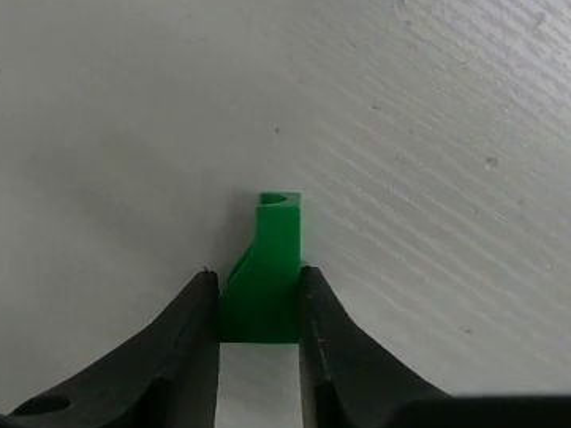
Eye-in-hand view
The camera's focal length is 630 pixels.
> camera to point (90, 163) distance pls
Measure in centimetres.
Approximately 14.8 centimetres.
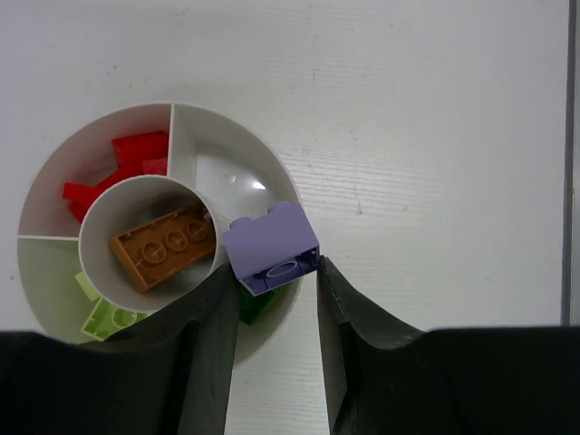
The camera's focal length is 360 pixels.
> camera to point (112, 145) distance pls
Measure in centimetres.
Approximately 20.5 centimetres.
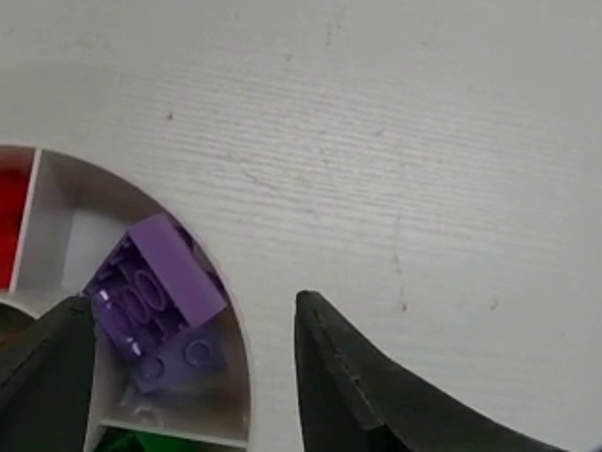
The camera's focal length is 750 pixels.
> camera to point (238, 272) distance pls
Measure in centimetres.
Approximately 30.5 centimetres.
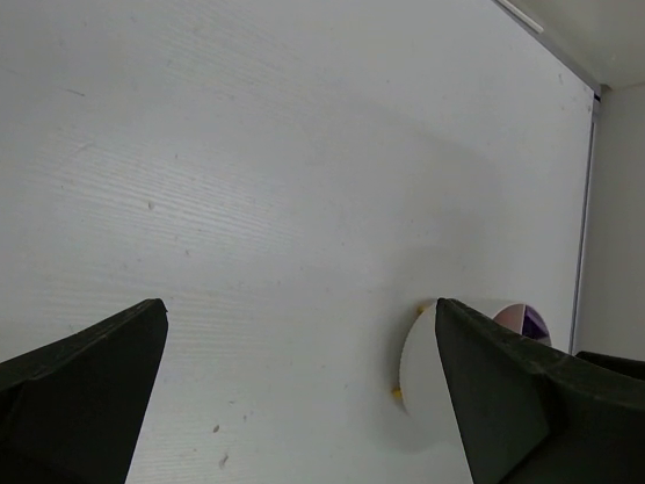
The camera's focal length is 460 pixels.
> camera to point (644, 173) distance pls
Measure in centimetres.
Approximately 72.3 centimetres.
